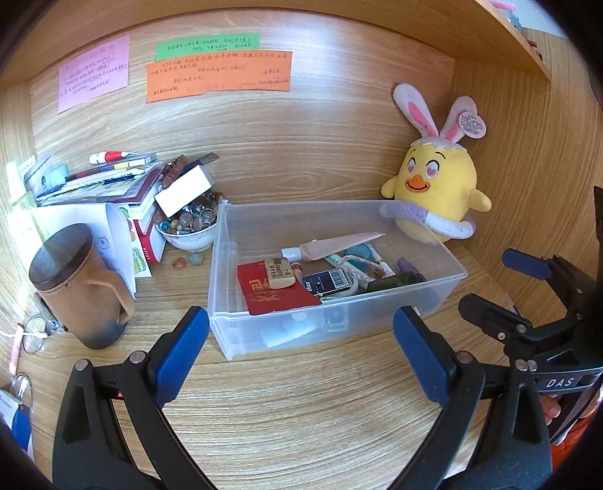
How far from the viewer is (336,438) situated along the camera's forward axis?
141 millimetres

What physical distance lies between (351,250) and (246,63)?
29.9 centimetres

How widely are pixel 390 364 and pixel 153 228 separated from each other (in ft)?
1.068

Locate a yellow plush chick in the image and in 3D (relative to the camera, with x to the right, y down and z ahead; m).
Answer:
(437,196), at (0.198, -0.069, 0.291)

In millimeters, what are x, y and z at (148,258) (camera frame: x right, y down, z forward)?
(-202, 19, 257)

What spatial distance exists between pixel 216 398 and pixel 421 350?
0.584 feet

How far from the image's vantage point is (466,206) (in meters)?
0.285

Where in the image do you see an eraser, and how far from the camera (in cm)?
(280, 273), 21.3 cm

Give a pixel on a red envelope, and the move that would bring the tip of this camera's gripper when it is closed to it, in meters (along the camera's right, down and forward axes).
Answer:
(274, 297), offset (-0.021, 0.008, 0.050)

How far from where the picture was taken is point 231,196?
357 mm

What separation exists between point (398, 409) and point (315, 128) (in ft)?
1.241

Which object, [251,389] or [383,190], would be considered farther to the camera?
[383,190]

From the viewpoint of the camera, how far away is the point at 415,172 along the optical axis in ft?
1.047

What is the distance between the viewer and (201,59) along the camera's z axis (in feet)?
0.703

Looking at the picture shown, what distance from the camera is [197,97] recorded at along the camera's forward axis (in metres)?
0.250

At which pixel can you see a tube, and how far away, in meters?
(335, 245), 0.306 meters

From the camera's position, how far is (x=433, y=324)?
0.778ft

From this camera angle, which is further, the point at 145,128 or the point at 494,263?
the point at 494,263

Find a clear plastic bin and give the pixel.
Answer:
(445,290)

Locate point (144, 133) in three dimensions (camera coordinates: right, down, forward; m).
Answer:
(-0.229, -0.161, 0.253)

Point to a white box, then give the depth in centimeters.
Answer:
(181,192), 25.6 centimeters

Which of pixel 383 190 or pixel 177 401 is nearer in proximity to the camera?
pixel 177 401

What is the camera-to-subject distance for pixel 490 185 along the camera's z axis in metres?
0.289
